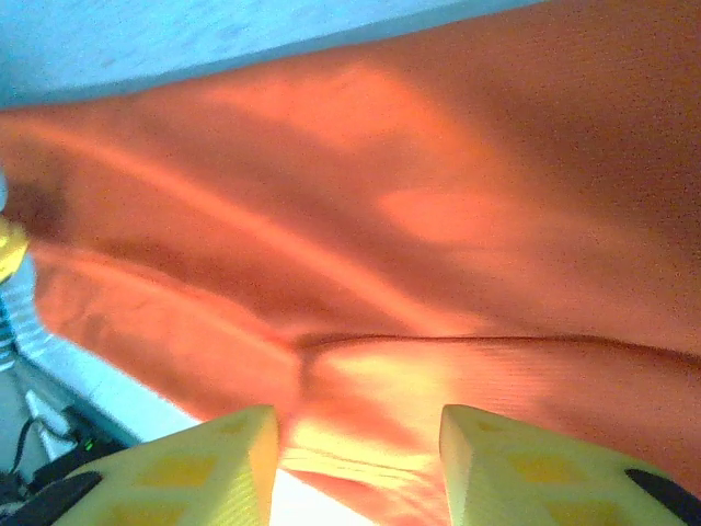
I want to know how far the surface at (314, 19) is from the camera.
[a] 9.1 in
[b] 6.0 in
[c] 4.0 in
b
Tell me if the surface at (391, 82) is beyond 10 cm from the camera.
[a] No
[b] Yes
b
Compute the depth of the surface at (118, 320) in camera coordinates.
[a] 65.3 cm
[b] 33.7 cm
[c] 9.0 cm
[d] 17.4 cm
b
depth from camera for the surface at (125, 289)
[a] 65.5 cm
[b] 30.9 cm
b
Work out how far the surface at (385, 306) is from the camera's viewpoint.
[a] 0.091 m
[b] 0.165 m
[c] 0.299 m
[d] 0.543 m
b
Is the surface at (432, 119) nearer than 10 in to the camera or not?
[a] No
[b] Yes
b
